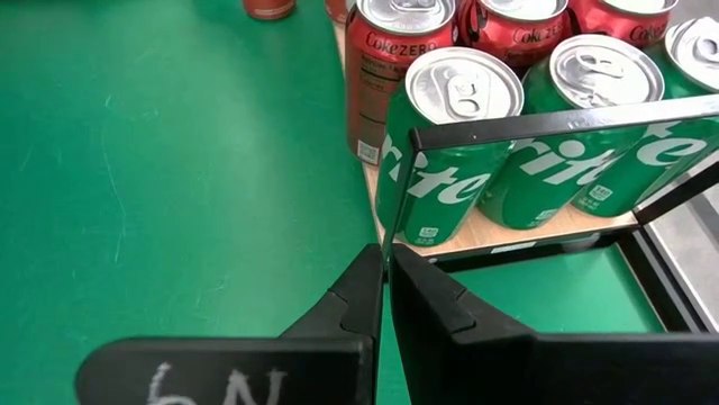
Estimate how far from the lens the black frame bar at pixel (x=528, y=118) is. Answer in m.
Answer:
0.142 m
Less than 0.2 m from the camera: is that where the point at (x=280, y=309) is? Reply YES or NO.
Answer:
NO
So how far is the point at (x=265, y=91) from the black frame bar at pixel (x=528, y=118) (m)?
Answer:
0.305 m
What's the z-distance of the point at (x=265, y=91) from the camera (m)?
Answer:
0.386 m
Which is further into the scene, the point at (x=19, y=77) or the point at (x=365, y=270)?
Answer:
The point at (x=19, y=77)
